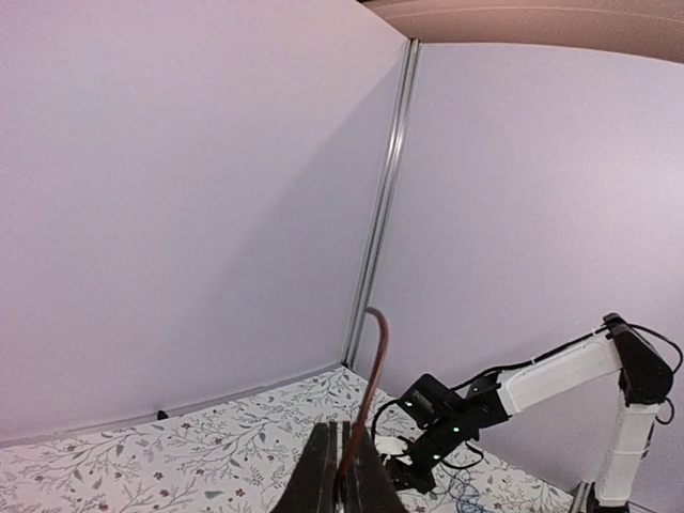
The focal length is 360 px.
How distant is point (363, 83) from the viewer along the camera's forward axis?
0.809 metres

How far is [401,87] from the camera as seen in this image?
90.1 cm

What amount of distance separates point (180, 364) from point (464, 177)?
0.752m

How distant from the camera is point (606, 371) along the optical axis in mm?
377

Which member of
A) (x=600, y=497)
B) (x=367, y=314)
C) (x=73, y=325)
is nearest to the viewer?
(x=600, y=497)

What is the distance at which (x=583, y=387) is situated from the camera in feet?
2.021

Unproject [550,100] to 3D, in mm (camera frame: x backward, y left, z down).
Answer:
(-659, -464, -329)

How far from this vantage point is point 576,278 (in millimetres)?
640

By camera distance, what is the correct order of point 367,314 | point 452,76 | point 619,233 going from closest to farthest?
point 619,233
point 452,76
point 367,314

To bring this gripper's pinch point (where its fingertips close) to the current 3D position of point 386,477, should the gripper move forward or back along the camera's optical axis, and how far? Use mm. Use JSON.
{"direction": "back", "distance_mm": 29}

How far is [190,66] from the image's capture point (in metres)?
0.522

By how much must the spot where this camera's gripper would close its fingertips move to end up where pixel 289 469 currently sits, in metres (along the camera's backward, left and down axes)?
(-0.487, 0.091, 0.346)

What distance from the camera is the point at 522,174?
28.27 inches

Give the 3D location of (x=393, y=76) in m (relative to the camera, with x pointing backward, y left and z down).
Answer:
(-0.872, -0.144, -0.458)

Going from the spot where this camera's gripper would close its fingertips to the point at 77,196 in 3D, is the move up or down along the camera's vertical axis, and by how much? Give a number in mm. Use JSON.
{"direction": "up", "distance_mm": 136}

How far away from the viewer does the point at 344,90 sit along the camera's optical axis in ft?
2.541

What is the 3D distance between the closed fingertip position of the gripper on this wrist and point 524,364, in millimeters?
485

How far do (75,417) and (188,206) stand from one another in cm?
46.5

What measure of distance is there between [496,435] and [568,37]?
1.036m

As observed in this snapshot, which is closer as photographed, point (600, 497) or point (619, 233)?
point (600, 497)

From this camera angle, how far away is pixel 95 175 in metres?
0.469

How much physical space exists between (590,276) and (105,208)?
89.7 cm

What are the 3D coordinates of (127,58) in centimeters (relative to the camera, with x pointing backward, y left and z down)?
(-44.3, 32.5, -29.8)

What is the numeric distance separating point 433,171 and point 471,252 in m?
0.224

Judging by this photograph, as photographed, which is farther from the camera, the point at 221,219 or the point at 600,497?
the point at 221,219

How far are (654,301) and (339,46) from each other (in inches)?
33.60

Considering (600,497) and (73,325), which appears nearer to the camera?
(600,497)
